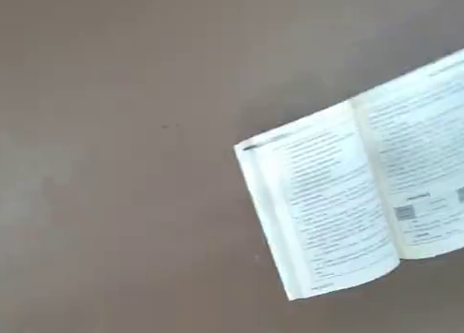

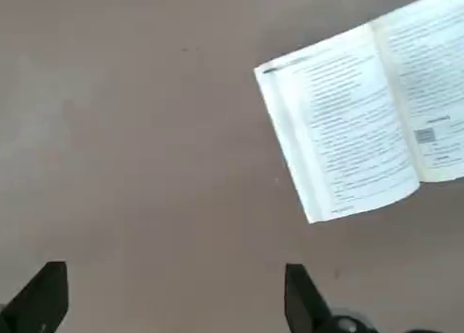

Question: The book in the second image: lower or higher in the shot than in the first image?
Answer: higher

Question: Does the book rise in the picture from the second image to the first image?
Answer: no

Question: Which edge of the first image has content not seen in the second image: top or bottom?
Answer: top

